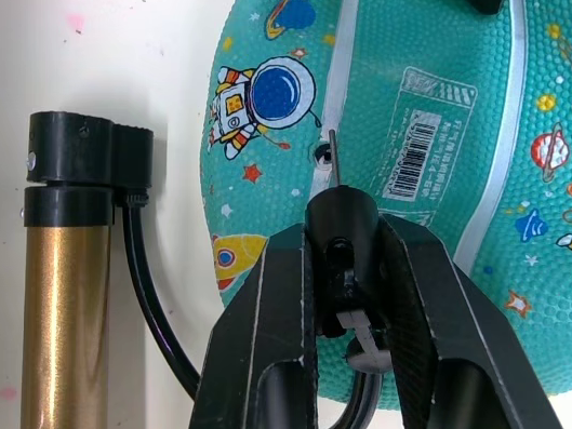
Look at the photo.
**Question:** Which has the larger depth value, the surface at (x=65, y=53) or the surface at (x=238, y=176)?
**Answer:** the surface at (x=65, y=53)

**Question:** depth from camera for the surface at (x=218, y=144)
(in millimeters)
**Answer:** 121 mm

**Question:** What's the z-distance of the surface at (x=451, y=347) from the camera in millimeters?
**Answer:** 60 mm

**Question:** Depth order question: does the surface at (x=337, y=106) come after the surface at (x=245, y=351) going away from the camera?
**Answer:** yep

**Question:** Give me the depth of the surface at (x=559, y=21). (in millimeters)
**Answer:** 110 mm

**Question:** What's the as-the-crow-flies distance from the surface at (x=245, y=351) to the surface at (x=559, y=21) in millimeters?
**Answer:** 119 mm

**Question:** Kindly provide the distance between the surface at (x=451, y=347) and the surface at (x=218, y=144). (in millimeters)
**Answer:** 84 mm

